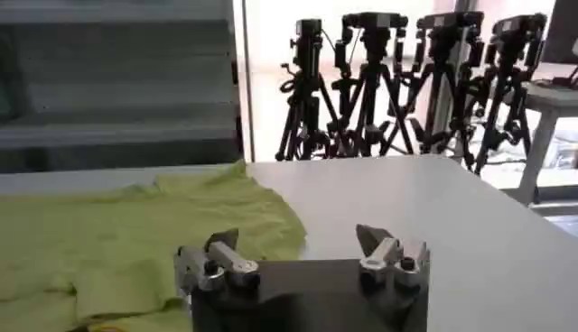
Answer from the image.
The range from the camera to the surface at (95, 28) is 46 inches.
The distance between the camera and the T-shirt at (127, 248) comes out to 13 inches.
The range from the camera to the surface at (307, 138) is 42 inches.
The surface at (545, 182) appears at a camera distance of 73 inches.
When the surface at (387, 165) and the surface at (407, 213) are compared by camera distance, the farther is the surface at (387, 165).
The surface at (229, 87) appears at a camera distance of 51 inches.
